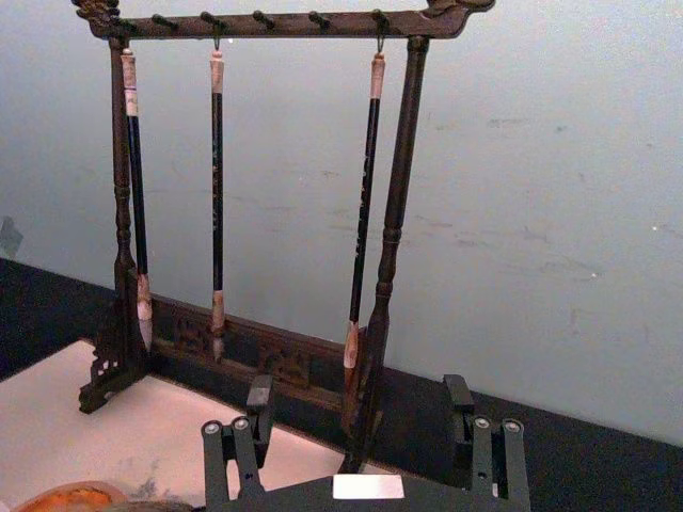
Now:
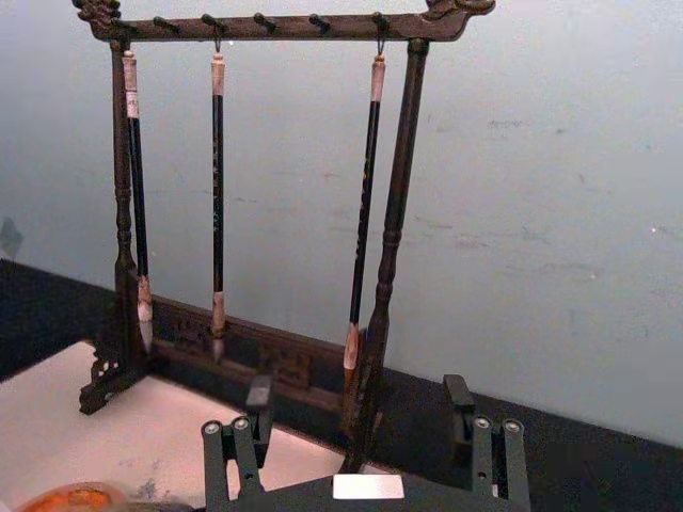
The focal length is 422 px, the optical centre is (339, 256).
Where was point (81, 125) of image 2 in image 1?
[80, 123]
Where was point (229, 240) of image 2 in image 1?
[229, 239]
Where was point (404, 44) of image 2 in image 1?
[404, 41]
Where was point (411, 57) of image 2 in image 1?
[411, 54]
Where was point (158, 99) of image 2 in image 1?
[157, 98]
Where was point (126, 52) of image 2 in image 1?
[125, 50]
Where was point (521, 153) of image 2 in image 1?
[521, 151]
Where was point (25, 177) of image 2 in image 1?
[23, 176]
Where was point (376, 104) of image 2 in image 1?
[375, 101]
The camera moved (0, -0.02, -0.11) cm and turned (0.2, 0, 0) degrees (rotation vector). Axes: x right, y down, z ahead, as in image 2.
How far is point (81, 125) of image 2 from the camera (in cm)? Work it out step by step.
Same point in image 1: (80, 123)
Lens distortion: small
Without the rotation = (80, 123) rotated by (-0.2, 0, 0) degrees = (80, 125)
Parallax in x = 80 − 81 = -1 px, too small to triangulate
Depth by eye ≈ 60.1 cm
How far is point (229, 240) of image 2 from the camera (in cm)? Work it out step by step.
Same point in image 1: (229, 239)
Lens distortion: small
Without the rotation = (229, 239) rotated by (-0.2, 0, 0) degrees = (229, 240)
Parallax in x = 229 − 229 = 0 px, too small to triangulate
Depth by eye ≈ 55.1 cm
